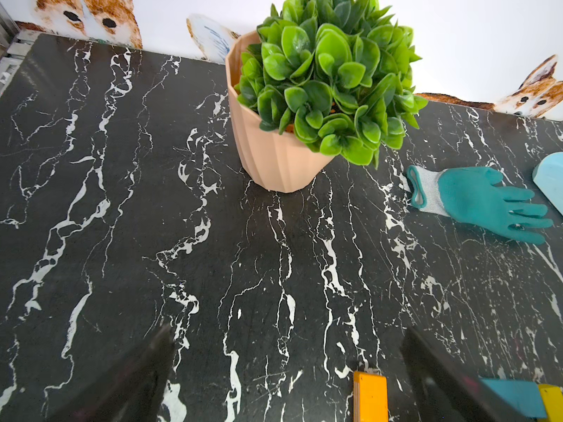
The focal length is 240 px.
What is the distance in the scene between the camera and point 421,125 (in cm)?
39.8

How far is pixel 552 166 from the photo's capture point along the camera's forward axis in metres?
0.404

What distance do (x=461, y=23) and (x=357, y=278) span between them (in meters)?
0.402

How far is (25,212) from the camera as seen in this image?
244 mm

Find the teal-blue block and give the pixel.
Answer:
[512,397]

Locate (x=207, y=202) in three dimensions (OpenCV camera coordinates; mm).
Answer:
(-86, -9, 280)

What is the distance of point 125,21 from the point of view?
1.152 ft

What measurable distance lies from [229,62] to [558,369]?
48.7 centimetres

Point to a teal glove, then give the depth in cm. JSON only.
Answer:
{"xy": [480, 201], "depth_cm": 32.1}

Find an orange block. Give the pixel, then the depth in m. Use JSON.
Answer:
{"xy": [369, 397], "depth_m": 0.221}

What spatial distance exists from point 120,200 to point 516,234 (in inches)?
20.24

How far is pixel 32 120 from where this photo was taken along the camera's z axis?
0.283 m

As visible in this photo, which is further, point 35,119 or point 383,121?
point 35,119

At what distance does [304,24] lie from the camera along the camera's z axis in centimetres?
15.6

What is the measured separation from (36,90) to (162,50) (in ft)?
0.568

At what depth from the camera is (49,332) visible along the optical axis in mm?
211

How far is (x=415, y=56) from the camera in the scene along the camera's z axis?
16.8cm

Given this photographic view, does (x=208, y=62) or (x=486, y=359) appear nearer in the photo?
(x=486, y=359)

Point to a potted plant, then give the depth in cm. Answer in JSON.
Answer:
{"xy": [307, 109], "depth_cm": 16.7}

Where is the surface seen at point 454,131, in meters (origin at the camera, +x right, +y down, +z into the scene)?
(0.311, -0.134, 0.407)

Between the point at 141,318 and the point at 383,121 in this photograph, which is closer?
the point at 383,121
